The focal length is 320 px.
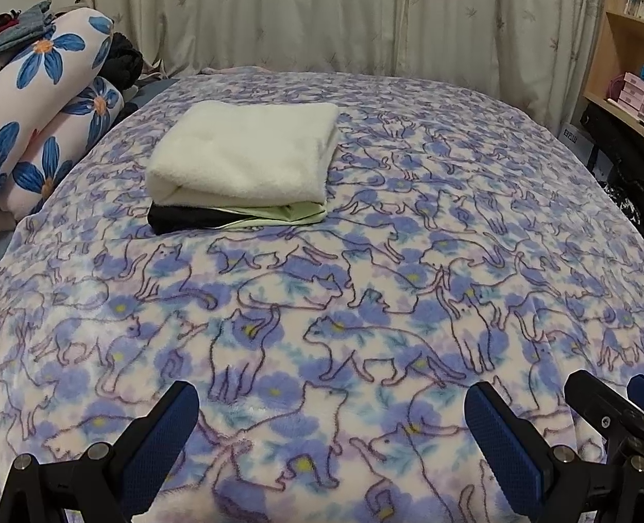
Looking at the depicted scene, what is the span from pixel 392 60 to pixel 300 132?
1.065 m

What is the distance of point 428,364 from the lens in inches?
11.53

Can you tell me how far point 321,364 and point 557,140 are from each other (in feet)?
3.755

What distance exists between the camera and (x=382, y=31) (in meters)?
1.106

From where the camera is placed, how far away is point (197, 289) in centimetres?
35.3

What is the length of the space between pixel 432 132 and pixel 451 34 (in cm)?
81.1

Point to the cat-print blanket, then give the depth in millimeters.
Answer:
[381, 306], 346 millimeters

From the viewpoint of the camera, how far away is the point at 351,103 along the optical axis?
2.693ft

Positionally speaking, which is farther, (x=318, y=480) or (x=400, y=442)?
(x=400, y=442)

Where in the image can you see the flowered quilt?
[15,136]

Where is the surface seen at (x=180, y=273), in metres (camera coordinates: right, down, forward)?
(-0.179, 0.012, 0.374)

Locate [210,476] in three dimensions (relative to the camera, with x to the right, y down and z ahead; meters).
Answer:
(-0.090, 0.167, 0.198)

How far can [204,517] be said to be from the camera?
0.557 ft

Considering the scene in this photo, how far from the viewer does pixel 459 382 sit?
276mm

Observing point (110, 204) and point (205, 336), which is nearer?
point (205, 336)

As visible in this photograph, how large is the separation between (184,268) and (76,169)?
543mm

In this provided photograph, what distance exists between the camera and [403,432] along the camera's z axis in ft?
0.776

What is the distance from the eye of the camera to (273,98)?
0.848 m

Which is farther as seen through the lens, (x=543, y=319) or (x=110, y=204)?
(x=110, y=204)
